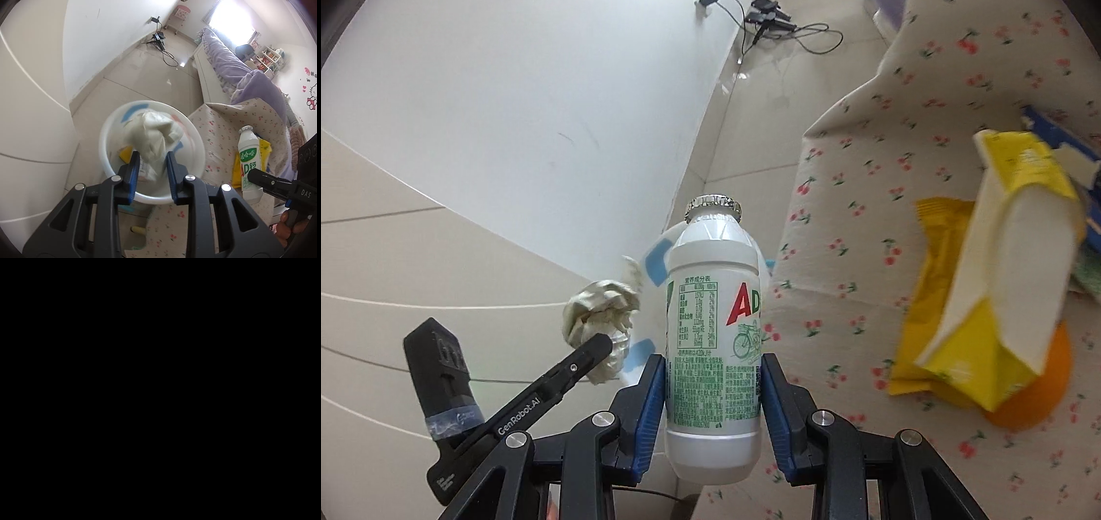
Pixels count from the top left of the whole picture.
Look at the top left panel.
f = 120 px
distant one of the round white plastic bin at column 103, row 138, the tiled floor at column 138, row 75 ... the tiled floor
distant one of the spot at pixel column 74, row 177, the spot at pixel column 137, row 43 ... the spot at pixel column 137, row 43
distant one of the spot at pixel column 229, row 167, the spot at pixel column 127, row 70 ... the spot at pixel column 127, row 70
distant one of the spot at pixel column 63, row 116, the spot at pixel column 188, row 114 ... the spot at pixel column 188, row 114
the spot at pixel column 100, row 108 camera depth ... 0.533 meters
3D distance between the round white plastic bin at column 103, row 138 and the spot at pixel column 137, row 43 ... 1.083 meters
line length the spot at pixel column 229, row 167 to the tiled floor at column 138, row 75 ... 0.740 meters
